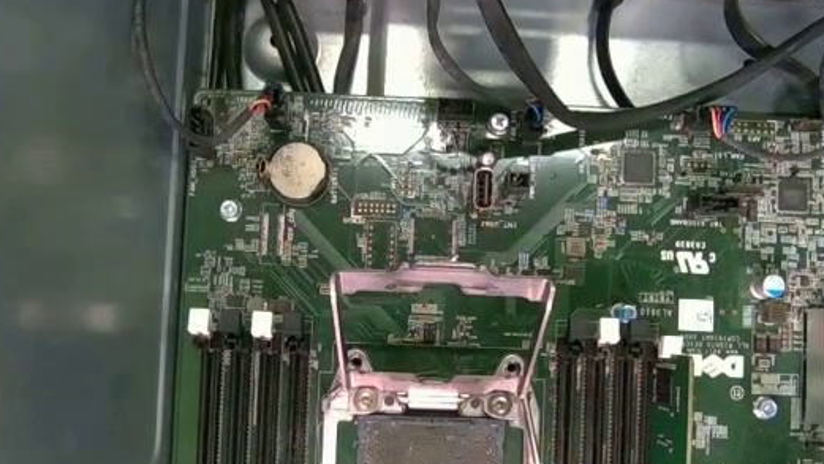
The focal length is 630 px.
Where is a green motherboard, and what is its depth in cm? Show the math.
Location: (636, 320)
Edges: (178, 360), (803, 380)
Apparent size = √((803 - 178)² + (380 - 360)²) = 625 px
Real size ≈ 22.5 cm
Depth = focal length × real size / apparent size = 630 × 22.5 / 625 = 22.7 cm
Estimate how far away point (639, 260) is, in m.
0.228
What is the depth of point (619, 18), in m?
0.245
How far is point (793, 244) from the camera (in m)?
0.230
